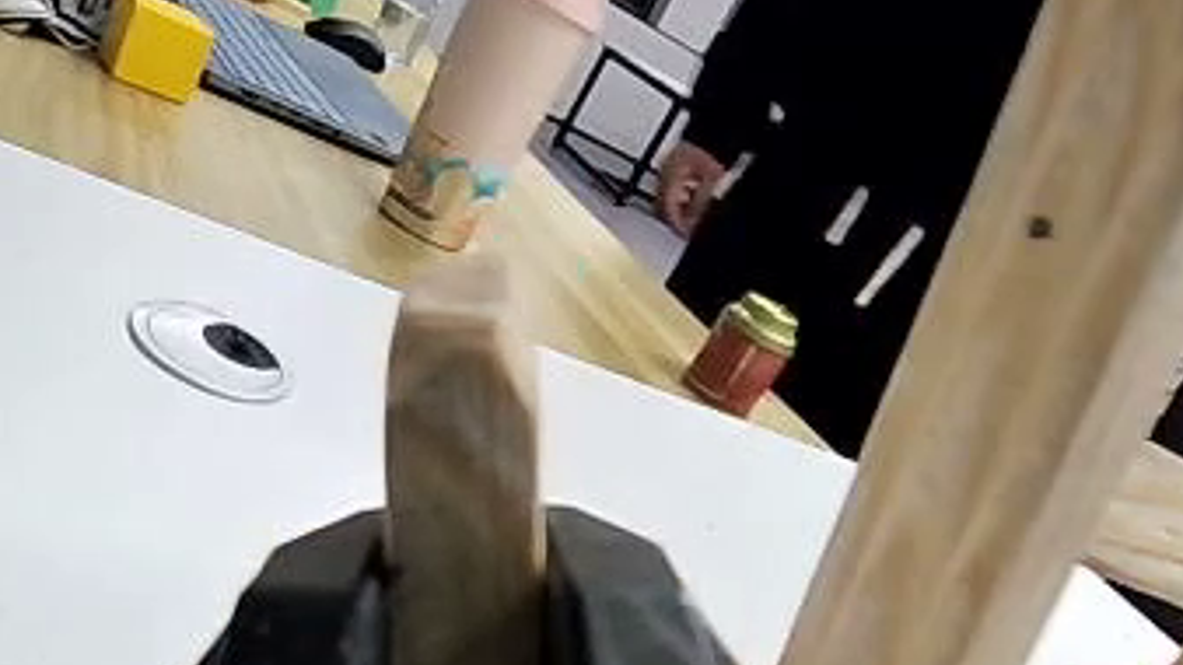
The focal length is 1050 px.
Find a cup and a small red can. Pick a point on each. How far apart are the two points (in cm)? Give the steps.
Cup: at (530, 22), depth: about 64.2 cm
Small red can: at (747, 351), depth: about 66.0 cm
Gap in the image plane: about 24.1 cm
Depth gap = 66.0 - 64.2 = 1.8 cm
Straight-line distance = sqrt(gap in the image plane^2 + depth gap^2) = sqrt(24.1^2 + 1.8^2) = 24.2 cm
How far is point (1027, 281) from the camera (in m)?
0.165
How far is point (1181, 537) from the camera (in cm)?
19.8
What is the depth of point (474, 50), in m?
0.656
